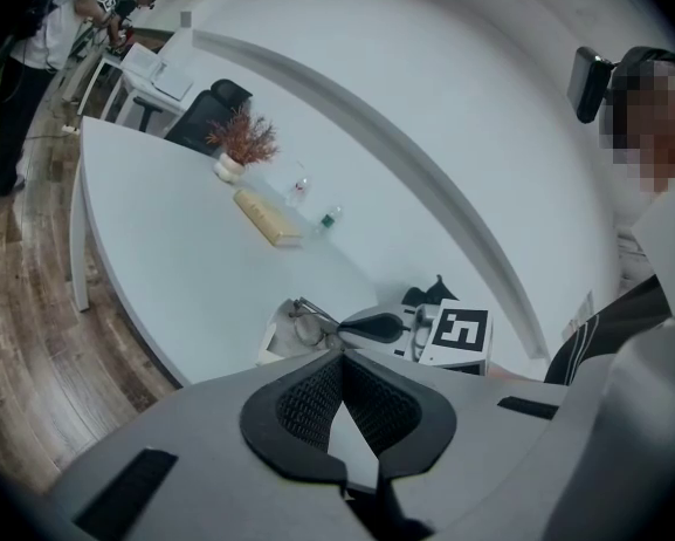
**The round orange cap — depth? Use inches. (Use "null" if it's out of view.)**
null

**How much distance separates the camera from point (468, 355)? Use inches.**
5.2

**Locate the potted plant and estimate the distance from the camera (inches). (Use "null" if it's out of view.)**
(243, 142), 17.6 in

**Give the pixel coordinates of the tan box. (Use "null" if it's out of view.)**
(264, 216)

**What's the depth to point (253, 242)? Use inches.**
15.8

